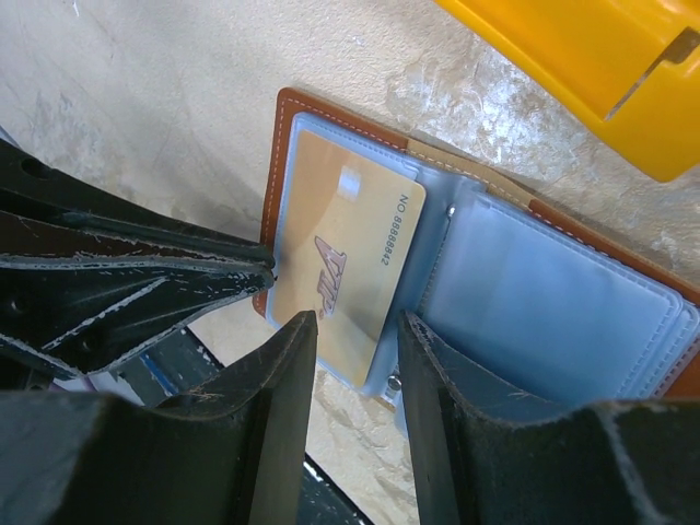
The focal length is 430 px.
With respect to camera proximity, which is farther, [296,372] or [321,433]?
[321,433]

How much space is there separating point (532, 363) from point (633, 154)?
6.2 cm

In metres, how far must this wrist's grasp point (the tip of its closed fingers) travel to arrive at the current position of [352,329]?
0.011

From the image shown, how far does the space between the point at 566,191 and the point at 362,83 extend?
72mm

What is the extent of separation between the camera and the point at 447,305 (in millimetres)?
130

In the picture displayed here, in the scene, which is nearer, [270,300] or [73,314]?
[73,314]

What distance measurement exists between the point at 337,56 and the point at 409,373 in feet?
0.345

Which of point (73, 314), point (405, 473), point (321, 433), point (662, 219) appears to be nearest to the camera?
point (662, 219)

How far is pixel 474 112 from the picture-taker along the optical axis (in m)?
0.121

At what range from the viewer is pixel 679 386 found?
0.327 feet

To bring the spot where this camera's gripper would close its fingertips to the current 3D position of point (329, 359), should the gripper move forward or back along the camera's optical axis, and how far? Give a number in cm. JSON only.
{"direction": "forward", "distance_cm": 2.5}

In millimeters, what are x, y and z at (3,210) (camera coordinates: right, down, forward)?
(-106, -18, 127)

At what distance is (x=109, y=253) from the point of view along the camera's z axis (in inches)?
5.14

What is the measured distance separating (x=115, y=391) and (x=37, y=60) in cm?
26.3

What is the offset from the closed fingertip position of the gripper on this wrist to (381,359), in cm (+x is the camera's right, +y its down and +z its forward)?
(1.0, 1.5, 0.8)

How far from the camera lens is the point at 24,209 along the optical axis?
0.422ft

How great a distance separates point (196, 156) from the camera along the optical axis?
0.209m

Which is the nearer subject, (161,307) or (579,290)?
(579,290)

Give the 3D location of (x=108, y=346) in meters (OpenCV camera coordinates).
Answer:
(-0.094, 0.029, 0.161)

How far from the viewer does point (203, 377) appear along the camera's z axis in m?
0.270

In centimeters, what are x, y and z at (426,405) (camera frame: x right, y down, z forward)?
(1.4, 2.8, 8.7)

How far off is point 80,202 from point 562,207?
0.144 meters

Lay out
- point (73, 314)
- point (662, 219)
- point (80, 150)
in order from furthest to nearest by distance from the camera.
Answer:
point (80, 150) > point (73, 314) > point (662, 219)

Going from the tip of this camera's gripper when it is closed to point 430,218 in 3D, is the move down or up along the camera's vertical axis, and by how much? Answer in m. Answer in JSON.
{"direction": "up", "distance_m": 0.033}

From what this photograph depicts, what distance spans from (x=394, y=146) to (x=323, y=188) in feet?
0.096

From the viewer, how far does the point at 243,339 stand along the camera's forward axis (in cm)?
23.3

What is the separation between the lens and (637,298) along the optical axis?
0.097 meters
